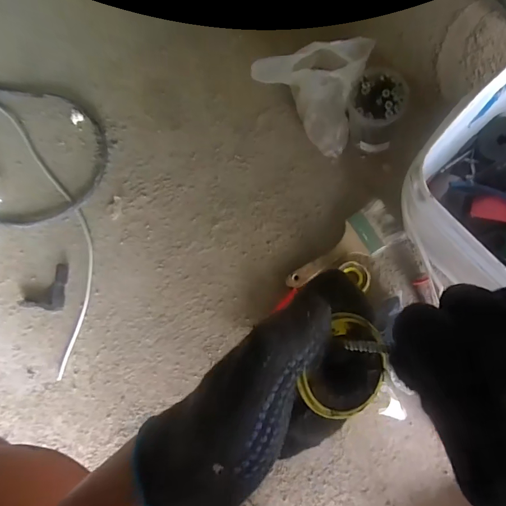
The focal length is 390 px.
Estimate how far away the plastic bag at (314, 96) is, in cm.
58.3
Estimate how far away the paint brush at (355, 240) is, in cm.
64.2
